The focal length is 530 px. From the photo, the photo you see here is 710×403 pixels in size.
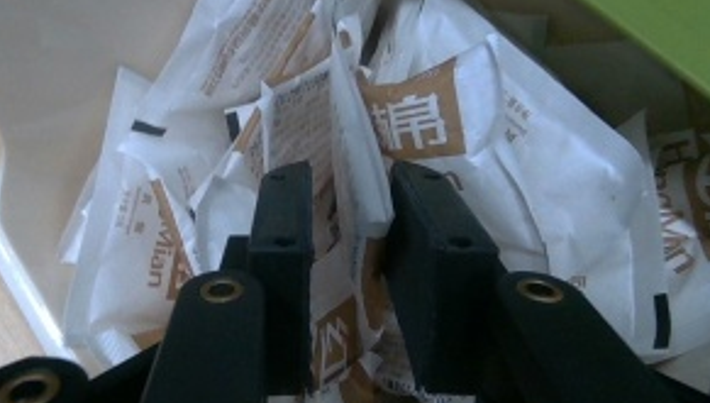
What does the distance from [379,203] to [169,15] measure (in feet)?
0.247

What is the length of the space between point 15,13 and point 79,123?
3.5 centimetres

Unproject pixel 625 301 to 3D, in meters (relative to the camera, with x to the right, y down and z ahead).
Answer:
(0.044, 0.016, 0.092)

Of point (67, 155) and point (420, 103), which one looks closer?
point (420, 103)

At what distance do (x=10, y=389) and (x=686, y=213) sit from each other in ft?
0.382

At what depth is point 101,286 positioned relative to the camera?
0.126 metres

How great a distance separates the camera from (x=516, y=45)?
11.3 centimetres

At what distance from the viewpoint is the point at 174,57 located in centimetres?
12.7

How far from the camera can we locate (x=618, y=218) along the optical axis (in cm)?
10.6

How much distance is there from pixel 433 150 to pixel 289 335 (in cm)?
3.9

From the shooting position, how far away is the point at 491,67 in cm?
8.5

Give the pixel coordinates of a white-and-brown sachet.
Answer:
[335,155]

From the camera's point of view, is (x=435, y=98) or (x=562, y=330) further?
(x=435, y=98)

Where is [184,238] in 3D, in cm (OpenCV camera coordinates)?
(-4.2, 0.9, 12.5)

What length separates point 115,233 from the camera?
5.06 inches

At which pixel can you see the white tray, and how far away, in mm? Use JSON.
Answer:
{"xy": [42, 28], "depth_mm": 105}

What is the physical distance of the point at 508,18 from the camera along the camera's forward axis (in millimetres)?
152

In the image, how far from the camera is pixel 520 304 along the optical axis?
0.070 meters

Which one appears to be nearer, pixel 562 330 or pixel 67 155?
pixel 562 330
